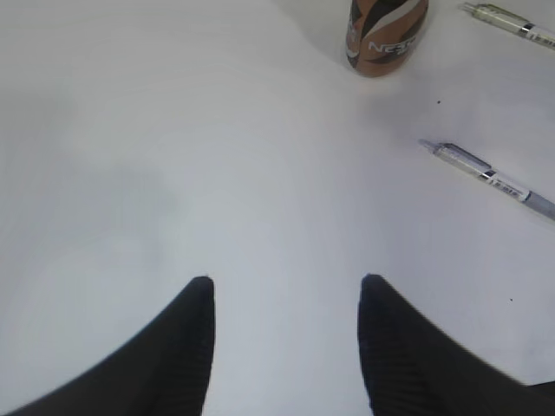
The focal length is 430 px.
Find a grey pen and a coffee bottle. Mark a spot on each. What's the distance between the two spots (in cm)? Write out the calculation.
Grey pen: at (447, 152), depth ≈ 37.0 cm
Coffee bottle: at (384, 26), depth ≈ 30.6 cm
Offset in the image plane ≈ 10.9 cm
Depth offset = 37.0 - 30.6 = 6.4 cm
Distance = sqrt(offset in the image plane^2 + depth offset^2) = sqrt(10.9^2 + 6.4^2) = 12.6 cm
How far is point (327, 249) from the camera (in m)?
0.374
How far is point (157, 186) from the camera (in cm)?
39.4
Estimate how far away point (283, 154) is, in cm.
38.8
